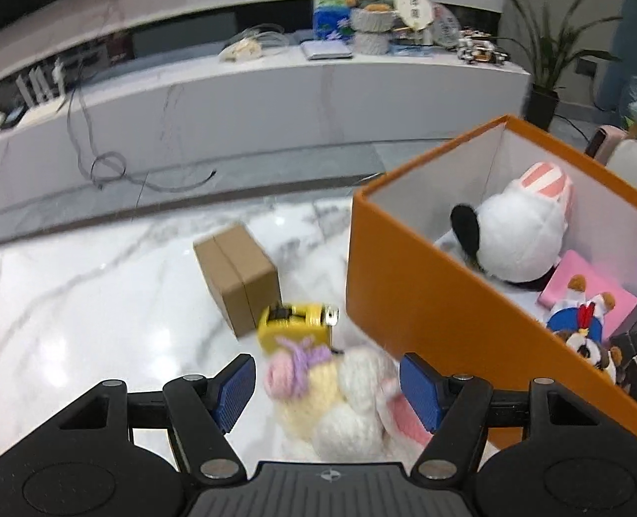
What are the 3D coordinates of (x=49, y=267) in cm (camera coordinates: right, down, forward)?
(-30.3, 0.8, 33.8)

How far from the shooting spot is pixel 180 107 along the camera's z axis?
3.457 ft

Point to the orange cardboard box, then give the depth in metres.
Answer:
[428,298], 0.197 metres

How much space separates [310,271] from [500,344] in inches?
7.50

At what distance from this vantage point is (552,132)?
4.690ft

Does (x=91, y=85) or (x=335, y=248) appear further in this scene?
(x=91, y=85)

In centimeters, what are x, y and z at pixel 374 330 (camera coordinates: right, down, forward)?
(4.1, 5.2, 26.5)

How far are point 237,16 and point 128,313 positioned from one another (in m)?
1.253

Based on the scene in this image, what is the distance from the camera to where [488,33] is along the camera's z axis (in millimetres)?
1234

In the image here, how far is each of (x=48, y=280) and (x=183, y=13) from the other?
1.178m

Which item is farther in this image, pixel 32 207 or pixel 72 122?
pixel 32 207

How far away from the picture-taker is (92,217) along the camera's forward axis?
1050 millimetres

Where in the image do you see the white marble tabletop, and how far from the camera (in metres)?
(80,298), 0.308 metres

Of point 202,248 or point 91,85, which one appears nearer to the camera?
point 202,248

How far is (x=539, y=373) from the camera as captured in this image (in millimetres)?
152

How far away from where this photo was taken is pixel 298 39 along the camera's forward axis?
123.0 cm

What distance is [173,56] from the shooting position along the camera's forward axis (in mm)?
1183

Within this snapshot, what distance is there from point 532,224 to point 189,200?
1002mm

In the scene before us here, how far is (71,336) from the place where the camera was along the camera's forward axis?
0.278 metres
